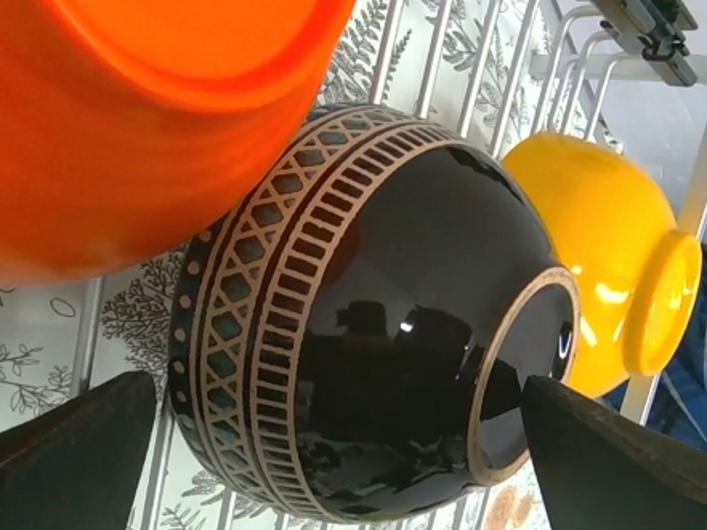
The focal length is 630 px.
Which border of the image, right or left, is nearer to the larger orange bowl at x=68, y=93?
left
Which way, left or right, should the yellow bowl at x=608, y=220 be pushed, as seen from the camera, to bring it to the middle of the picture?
left
